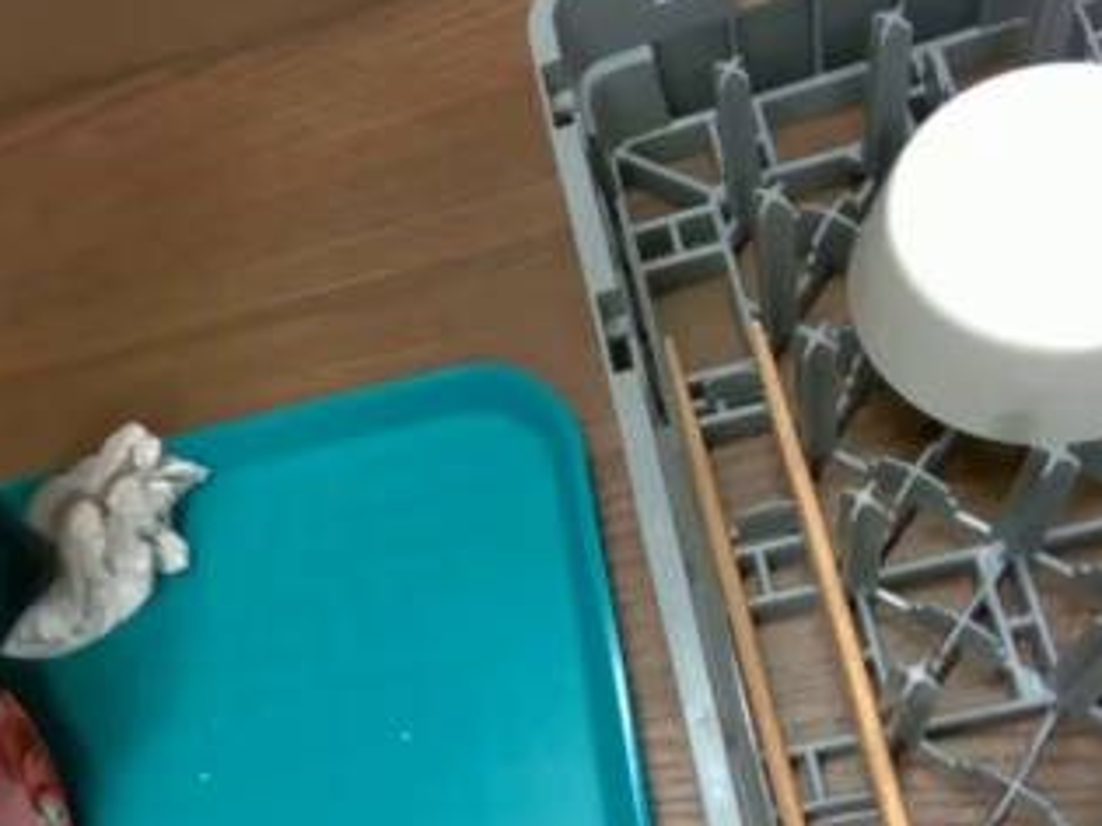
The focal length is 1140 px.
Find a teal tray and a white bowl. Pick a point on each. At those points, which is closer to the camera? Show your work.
Teal tray: pixel (344, 743), depth ≈ 43.4 cm
White bowl: pixel (1051, 246), depth ≈ 32.6 cm
Depths: 32.6 < 43.4
Closer to the camera: white bowl
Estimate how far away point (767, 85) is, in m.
0.46
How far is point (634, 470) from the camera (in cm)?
32.8
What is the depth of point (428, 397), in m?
0.47
